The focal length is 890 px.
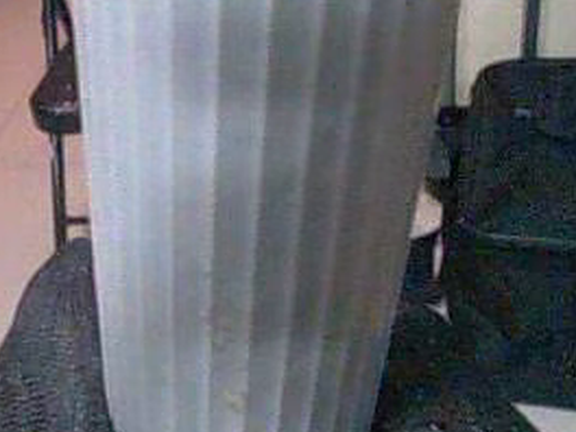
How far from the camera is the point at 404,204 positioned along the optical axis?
0.066m

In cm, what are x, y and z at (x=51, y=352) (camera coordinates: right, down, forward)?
(-2.0, 1.1, 7.2)

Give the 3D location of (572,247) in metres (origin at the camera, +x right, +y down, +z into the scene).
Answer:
(0.288, 0.032, 0.969)

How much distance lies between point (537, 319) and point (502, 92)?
33.6 centimetres

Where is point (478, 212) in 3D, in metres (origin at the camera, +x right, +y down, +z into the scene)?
(0.204, -0.004, 1.012)

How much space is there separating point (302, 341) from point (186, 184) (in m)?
0.013

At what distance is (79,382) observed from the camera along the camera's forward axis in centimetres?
6.9

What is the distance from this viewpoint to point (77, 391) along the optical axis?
68 mm

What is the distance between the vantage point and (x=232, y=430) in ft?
0.200

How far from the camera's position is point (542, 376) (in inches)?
41.65

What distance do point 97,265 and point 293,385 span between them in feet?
0.054

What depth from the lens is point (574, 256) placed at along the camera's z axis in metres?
0.971

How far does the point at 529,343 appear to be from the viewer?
1.038 meters

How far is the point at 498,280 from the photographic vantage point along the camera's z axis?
1.008 meters

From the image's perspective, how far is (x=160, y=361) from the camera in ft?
0.199
